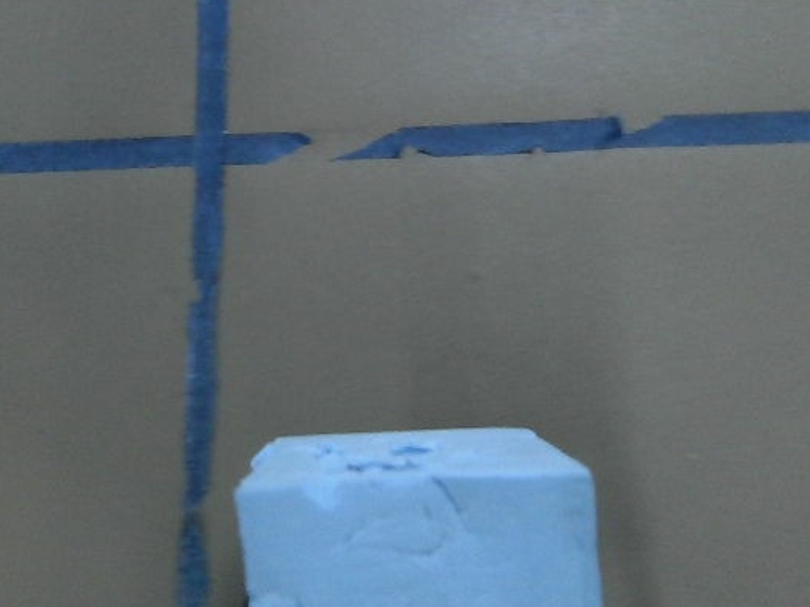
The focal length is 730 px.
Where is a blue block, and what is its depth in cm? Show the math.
Location: (419, 518)
Edge pixels: (239, 518), (595, 518)
Size in pixels = 595 − 239 = 356 px
Physical size ≈ 6.9 cm
Depth = focal length × physical size / size in pixels = 730 × 6.9 / 356 = 14.1 cm
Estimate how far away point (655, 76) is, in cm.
22.6
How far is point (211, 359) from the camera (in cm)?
21.7
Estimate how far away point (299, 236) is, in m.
0.223
